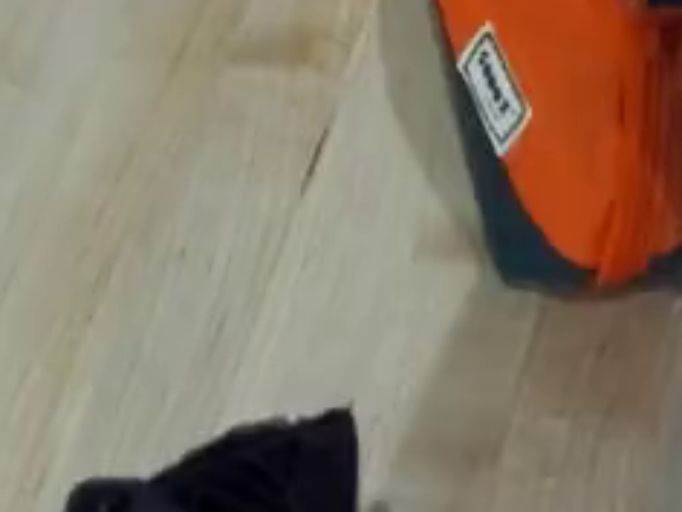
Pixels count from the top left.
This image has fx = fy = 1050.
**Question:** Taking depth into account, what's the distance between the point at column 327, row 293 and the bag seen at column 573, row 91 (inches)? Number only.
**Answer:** 4.4

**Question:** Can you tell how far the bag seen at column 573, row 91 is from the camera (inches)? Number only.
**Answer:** 11.4

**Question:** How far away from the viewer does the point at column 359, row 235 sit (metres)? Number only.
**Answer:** 0.367

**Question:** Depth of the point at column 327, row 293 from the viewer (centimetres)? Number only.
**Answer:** 35.9

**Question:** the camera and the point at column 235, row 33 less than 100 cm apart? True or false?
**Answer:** True.

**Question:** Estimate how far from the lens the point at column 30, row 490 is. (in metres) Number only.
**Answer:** 0.343

